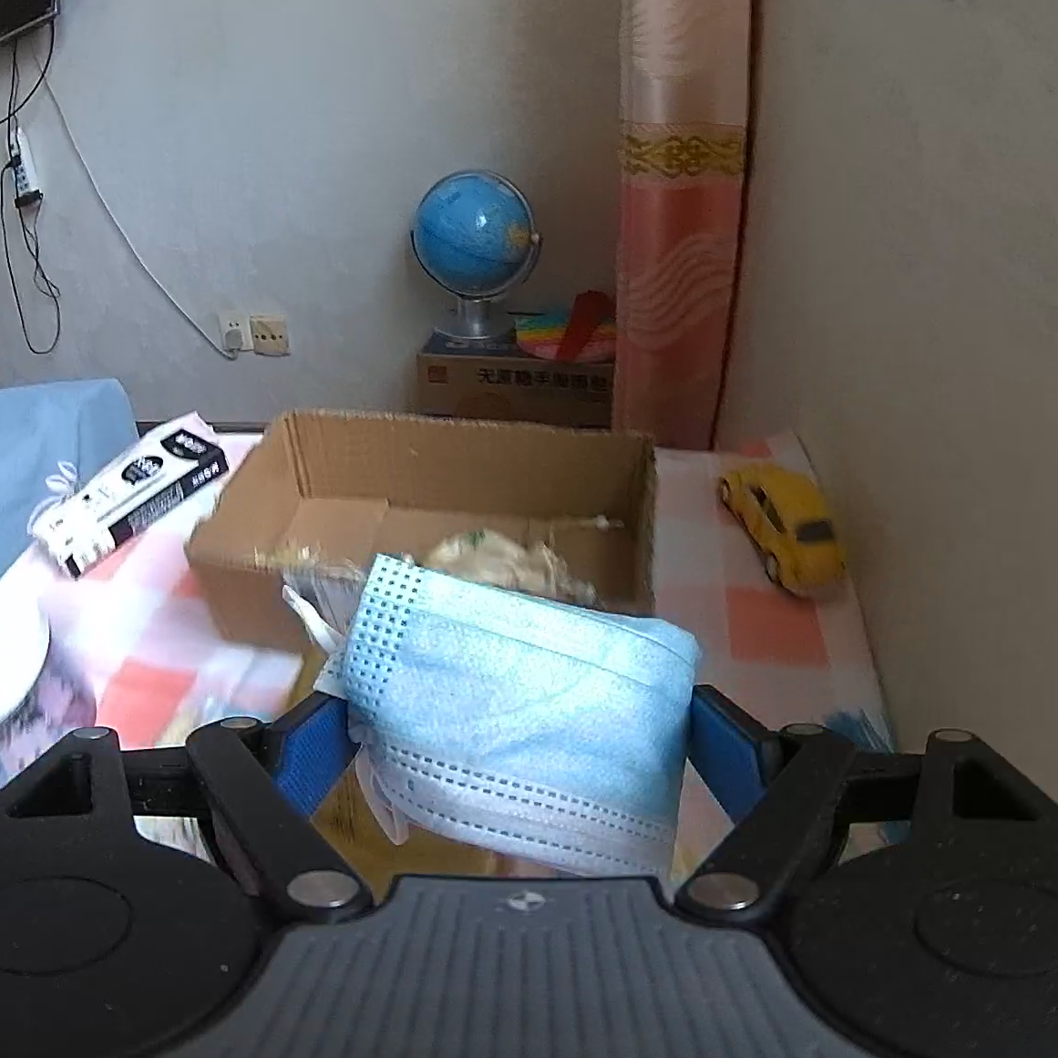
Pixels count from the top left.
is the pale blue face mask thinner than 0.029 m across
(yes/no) no
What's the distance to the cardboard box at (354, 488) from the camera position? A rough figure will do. 0.42 m
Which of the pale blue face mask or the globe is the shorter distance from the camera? the pale blue face mask
